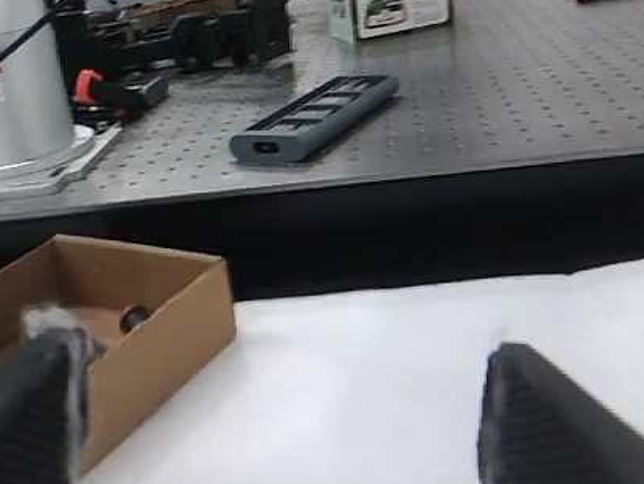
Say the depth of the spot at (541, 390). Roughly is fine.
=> 10 centimeters.
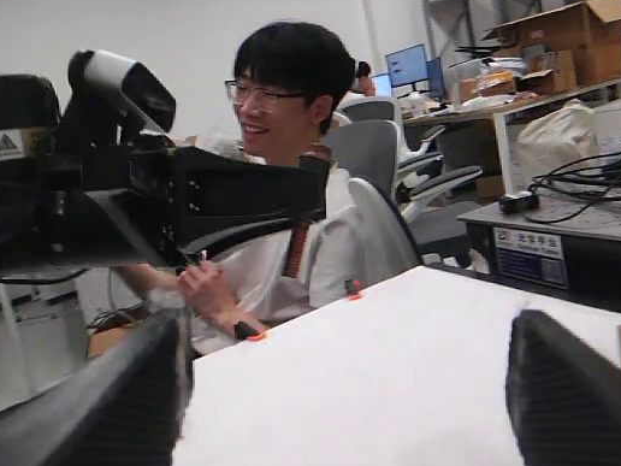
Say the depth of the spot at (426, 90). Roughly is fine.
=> 431 centimeters.
